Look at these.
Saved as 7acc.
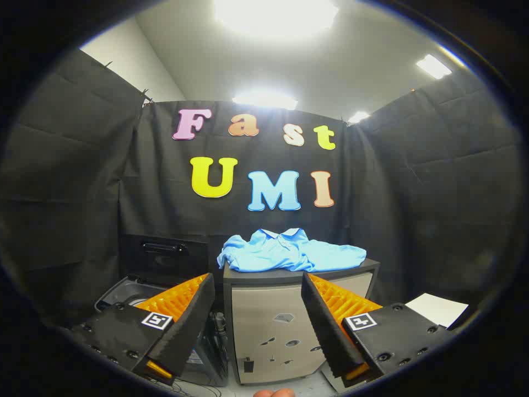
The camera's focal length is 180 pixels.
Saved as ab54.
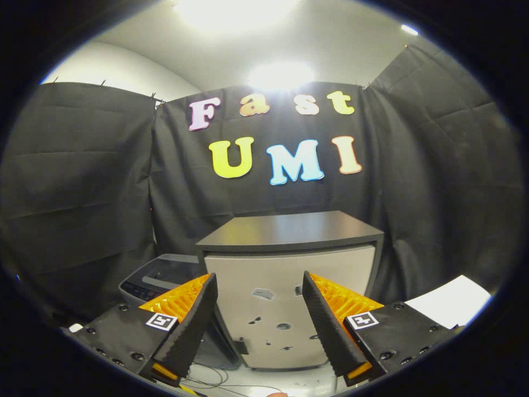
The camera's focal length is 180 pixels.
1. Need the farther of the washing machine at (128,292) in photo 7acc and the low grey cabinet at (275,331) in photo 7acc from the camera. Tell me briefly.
The washing machine is the farther one.
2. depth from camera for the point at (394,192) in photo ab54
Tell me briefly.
891 millimetres from the camera.
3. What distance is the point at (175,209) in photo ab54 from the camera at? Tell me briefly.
Its depth is about 1073 millimetres.
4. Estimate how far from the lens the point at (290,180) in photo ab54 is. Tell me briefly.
Roughly 1076 millimetres from the viewpoint.
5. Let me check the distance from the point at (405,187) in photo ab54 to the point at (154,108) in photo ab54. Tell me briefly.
About 1938 millimetres.
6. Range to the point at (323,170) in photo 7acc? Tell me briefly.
Roughly 1307 millimetres from the viewpoint.
